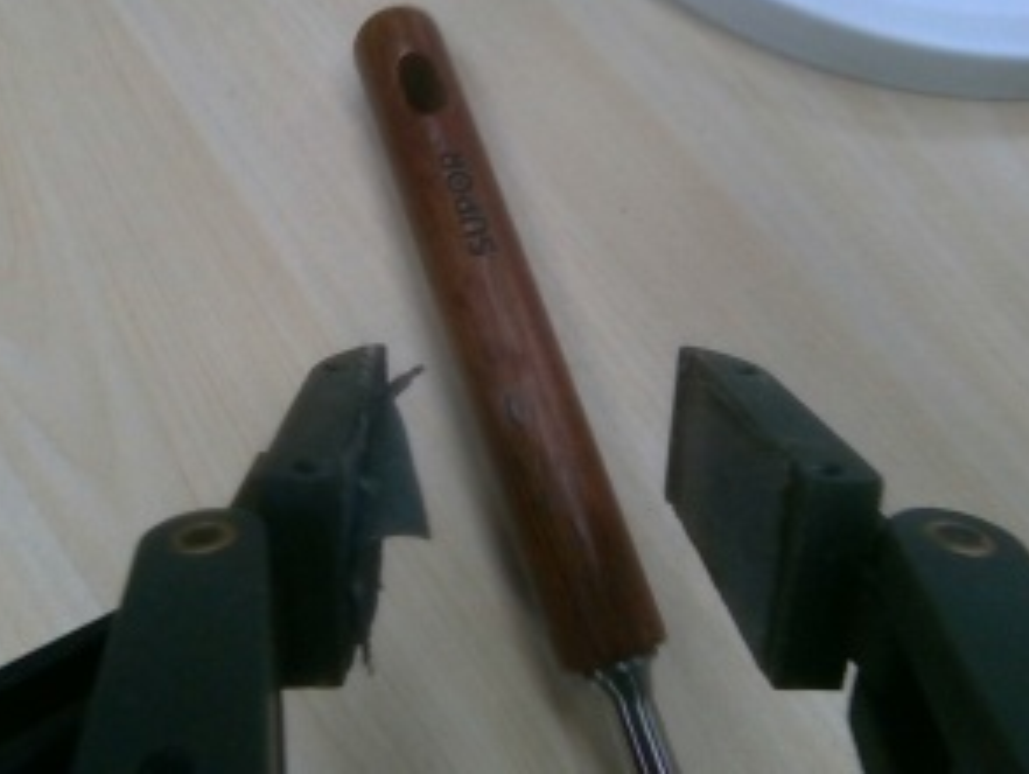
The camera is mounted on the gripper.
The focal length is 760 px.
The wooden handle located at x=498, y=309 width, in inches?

About 0.6 inches across.

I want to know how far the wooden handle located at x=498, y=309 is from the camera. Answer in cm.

I'd say 13.0 centimetres.

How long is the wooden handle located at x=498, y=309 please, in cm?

Maybe 12.3 centimetres.

